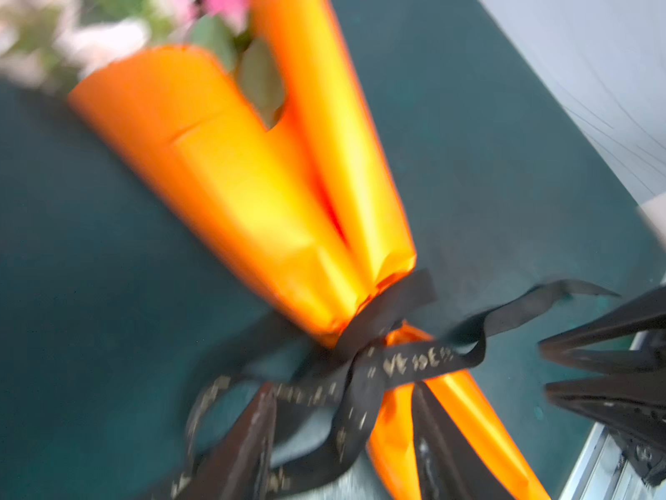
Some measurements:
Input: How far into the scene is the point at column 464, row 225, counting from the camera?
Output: 32.6 cm
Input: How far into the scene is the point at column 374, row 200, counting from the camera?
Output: 19.0 cm
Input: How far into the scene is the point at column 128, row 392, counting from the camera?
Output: 19.3 cm
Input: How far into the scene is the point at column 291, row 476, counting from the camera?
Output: 18.2 cm
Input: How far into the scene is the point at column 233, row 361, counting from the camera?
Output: 21.6 cm
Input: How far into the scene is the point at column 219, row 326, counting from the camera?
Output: 22.0 cm
